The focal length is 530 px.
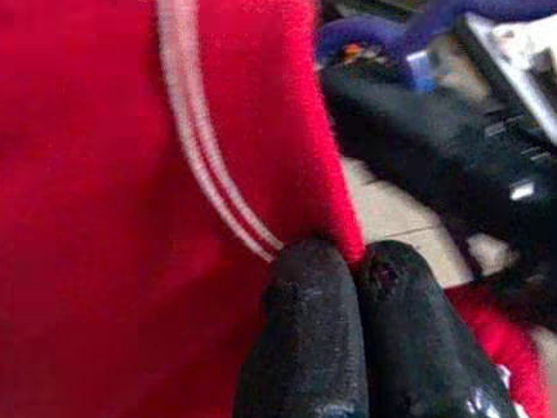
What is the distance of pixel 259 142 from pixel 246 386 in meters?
0.05

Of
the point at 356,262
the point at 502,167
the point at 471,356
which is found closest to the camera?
the point at 471,356

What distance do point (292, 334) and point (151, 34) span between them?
0.208 ft

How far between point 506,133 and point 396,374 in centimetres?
9.1

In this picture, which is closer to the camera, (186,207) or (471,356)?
(471,356)

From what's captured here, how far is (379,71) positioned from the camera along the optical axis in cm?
13.7

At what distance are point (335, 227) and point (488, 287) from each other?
7.1 cm

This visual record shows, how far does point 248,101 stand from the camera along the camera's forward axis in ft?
0.31

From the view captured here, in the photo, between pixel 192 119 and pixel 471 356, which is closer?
pixel 471 356

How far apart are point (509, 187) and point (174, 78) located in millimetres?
80

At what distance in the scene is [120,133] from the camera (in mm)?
106

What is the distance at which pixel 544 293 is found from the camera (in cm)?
12.1

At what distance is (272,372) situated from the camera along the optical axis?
0.206ft

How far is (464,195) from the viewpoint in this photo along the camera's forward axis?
129 mm

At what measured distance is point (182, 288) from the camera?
11.1 centimetres

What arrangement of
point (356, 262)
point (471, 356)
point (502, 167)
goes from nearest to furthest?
point (471, 356)
point (356, 262)
point (502, 167)

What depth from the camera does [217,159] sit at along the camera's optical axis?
101 millimetres

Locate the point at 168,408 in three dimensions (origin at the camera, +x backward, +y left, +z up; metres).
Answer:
(-0.123, 0.025, -0.046)

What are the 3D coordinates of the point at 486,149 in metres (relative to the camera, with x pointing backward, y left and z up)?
(-0.128, -0.052, 0.015)

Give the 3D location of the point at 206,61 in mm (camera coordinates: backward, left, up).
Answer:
(-96, 13, 26)

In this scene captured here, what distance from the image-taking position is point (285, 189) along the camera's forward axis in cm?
9.5

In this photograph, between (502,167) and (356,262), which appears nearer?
(356,262)
